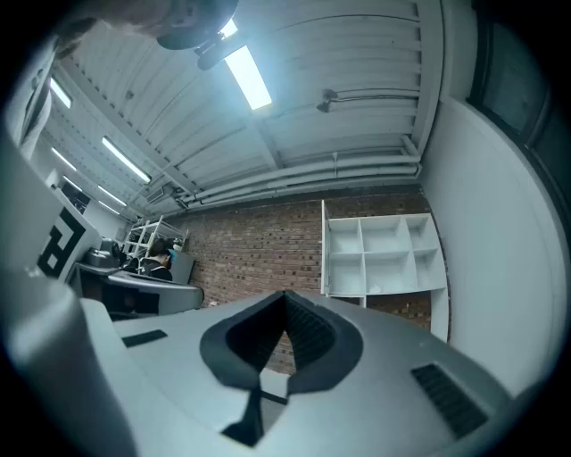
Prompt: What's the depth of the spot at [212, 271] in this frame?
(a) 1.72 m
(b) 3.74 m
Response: (a) 1.72 m

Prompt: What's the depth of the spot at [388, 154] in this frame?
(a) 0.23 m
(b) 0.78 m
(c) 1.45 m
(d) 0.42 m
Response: (c) 1.45 m

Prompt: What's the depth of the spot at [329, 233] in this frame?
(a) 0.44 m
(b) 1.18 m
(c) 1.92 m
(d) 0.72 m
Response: (b) 1.18 m

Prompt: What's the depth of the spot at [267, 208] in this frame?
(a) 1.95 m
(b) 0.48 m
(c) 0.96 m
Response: (a) 1.95 m

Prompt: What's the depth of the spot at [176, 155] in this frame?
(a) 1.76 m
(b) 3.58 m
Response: (a) 1.76 m

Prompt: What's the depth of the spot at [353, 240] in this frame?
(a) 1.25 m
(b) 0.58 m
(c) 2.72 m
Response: (a) 1.25 m

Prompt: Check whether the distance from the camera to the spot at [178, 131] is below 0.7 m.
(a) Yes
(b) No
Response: (b) No

